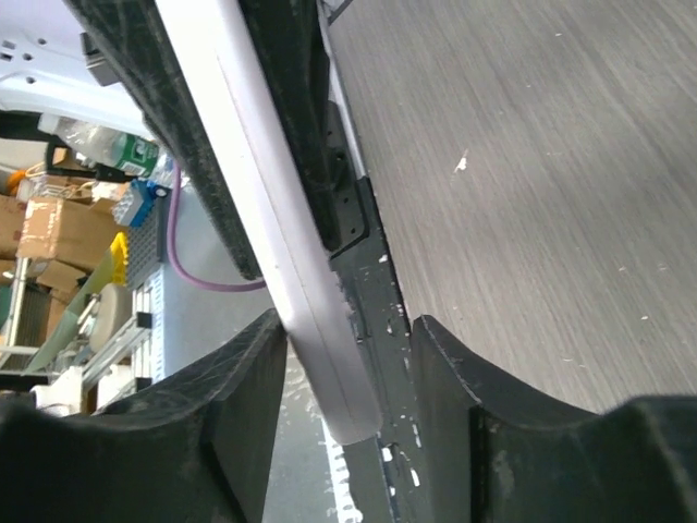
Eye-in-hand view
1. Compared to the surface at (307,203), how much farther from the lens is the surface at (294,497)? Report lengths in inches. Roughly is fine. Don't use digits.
Fourteen inches
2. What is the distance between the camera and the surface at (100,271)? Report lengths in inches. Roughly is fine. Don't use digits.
Ninety-two inches
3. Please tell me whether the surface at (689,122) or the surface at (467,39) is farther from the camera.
The surface at (467,39)
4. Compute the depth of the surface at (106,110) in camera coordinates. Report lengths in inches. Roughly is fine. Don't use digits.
Sixteen inches
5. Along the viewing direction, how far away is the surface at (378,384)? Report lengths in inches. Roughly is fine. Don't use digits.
Seventeen inches
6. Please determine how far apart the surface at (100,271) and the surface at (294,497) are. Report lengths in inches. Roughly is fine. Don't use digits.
Eighty-seven inches
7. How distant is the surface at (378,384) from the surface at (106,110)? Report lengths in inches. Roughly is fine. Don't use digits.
Thirteen inches
